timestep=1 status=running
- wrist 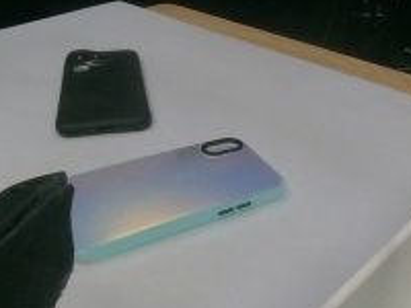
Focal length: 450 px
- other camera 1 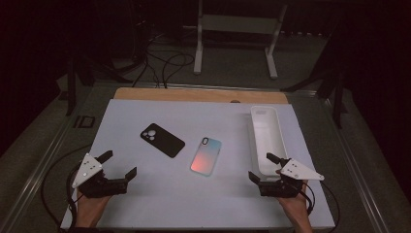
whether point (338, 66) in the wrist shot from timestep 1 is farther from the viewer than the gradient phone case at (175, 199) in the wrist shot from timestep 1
Yes.
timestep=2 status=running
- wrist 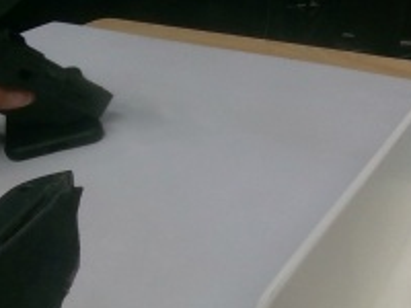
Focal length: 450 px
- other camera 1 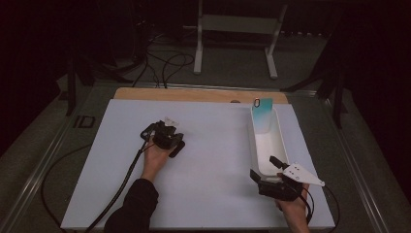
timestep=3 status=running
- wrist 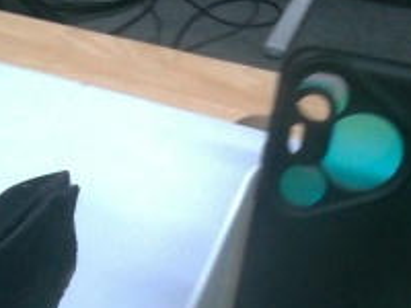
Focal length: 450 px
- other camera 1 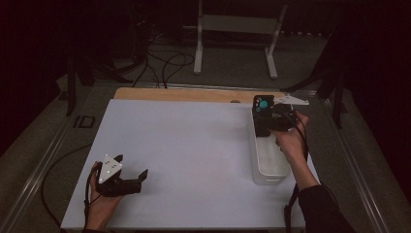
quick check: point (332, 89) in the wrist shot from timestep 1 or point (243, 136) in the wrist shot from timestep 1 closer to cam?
Point (243, 136) in the wrist shot from timestep 1.
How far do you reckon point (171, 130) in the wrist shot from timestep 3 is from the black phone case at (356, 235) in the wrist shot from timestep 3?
200 millimeters.
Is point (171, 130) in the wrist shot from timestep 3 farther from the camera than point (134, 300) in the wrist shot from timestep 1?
Yes.
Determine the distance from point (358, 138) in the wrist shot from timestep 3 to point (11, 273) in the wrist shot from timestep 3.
126 millimeters.
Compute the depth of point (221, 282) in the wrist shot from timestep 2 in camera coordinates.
231 millimeters.
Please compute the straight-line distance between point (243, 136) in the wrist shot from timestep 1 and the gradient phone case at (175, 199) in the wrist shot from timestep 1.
100 millimeters.
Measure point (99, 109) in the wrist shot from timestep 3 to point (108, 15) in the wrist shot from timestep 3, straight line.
1365 millimeters.
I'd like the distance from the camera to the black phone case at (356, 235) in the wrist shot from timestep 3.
168 millimeters.
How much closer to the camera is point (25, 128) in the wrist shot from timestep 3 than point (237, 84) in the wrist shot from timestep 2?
91 millimeters.
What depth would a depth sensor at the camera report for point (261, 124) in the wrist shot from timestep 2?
368 millimeters.
